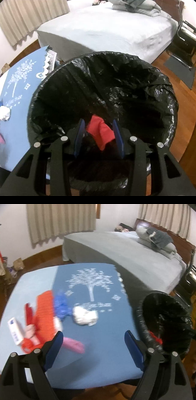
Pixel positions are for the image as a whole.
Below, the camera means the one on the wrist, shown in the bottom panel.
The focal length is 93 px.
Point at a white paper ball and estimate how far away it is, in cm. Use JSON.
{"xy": [85, 316], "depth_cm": 26.4}
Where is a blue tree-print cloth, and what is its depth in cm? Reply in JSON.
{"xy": [101, 355], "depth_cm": 23.6}
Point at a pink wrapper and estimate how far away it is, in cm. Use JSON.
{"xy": [73, 345], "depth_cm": 21.7}
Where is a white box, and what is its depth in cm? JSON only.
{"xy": [16, 332], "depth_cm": 19.8}
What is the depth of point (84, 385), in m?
0.18
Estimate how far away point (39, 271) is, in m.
0.46
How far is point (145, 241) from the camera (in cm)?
112.3
